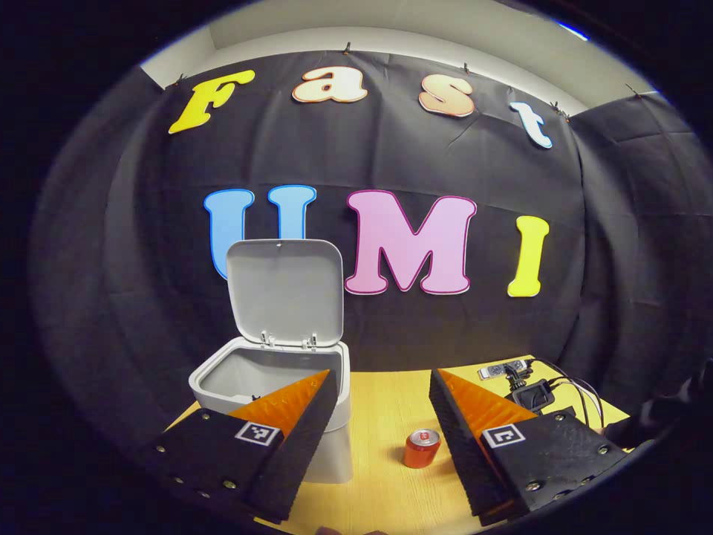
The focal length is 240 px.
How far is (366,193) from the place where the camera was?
1.970 ft

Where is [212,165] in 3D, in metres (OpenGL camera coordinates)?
(-0.460, 0.359, -0.576)

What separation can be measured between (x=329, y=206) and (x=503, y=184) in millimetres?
537

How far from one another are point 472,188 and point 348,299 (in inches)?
20.28

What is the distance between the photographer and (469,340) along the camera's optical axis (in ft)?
2.236

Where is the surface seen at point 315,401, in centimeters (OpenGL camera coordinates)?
(-2.4, -7.9, -10.5)

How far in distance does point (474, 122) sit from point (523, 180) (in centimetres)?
27.6

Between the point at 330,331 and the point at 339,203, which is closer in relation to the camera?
the point at 330,331

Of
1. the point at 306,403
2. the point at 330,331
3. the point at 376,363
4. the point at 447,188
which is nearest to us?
the point at 306,403

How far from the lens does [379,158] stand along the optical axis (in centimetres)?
58.9

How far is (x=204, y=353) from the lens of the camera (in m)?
0.675

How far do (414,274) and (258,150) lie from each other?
0.616 meters

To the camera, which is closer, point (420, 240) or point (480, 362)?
point (420, 240)

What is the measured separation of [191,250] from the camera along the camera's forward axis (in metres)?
0.615

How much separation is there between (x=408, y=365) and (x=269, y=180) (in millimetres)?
763

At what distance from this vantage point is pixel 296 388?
0.392 ft

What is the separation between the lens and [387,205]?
0.606 meters

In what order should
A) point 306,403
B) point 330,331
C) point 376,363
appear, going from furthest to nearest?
point 376,363 → point 330,331 → point 306,403

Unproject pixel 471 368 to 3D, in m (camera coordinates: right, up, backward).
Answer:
(0.391, -0.403, -0.687)

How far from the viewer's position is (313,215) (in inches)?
24.09

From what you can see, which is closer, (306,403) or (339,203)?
(306,403)

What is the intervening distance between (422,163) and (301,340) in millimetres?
587

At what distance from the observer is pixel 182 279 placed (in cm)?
63.0
